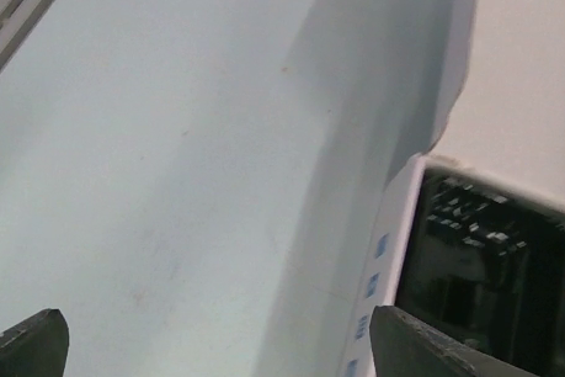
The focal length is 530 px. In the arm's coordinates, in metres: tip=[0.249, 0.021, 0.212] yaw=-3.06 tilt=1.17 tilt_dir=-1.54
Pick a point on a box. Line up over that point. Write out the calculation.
Box: pixel (381, 291)
Where the gripper would land: (184, 375)
Gap right in the image ~ 0.117 m
Gap up in the image ~ 0.047 m
Image right, in the arm's axes = (cos(yaw), sin(yaw)) = (cos(-3.06), sin(-3.06)) = (-0.997, -0.082)
Image up, in the arm's axes = (-sin(yaw), cos(yaw)) = (0.082, -0.997)
Move = gap right * image right + gap up * image up = 0.117 * (-0.997, -0.082) + 0.047 * (0.082, -0.997) = (-0.113, -0.056) m
Target = tip + move = (0.249, 0.021) + (-0.113, -0.056) = (0.136, -0.035) m
Length of the move = sqrt((-0.113)**2 + (-0.056)**2) = 0.126 m
Lined up already (within 0.02 m)? 0.126 >= 0.02, so no
